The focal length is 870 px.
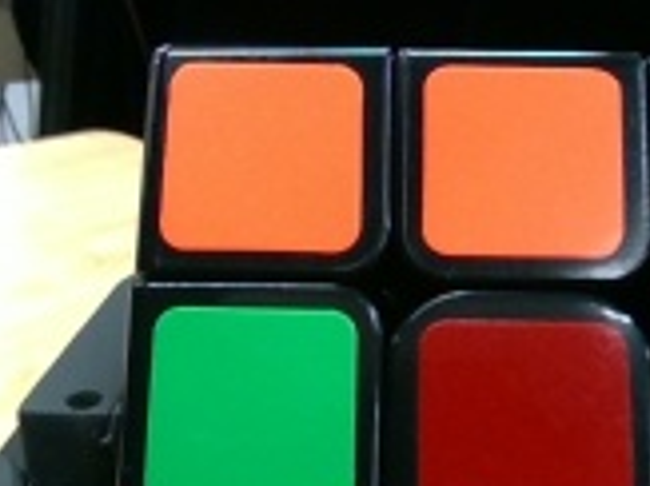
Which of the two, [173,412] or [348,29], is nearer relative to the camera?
[173,412]

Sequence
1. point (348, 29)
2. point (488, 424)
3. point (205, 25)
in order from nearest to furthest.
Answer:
point (488, 424) < point (348, 29) < point (205, 25)

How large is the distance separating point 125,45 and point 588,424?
151.7cm

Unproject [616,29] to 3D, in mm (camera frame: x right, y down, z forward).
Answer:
(359, -261, 1059)

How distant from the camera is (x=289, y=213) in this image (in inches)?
2.99

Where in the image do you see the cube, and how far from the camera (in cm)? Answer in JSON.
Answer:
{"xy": [524, 428], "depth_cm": 6.9}

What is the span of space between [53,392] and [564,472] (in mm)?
46

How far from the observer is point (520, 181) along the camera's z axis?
0.075 meters

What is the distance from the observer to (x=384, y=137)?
0.077 m

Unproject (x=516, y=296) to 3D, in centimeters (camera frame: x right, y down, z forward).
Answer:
(1.6, 0.5, 7.2)

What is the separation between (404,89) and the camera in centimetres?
7.7

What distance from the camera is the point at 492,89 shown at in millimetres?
76

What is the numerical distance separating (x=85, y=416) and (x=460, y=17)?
118.2cm

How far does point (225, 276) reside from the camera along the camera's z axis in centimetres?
7.6

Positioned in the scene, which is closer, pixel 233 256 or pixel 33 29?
pixel 233 256

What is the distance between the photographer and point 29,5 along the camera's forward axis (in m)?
1.533

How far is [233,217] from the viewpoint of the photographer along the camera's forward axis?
7.6cm

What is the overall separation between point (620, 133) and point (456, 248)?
0.057 feet
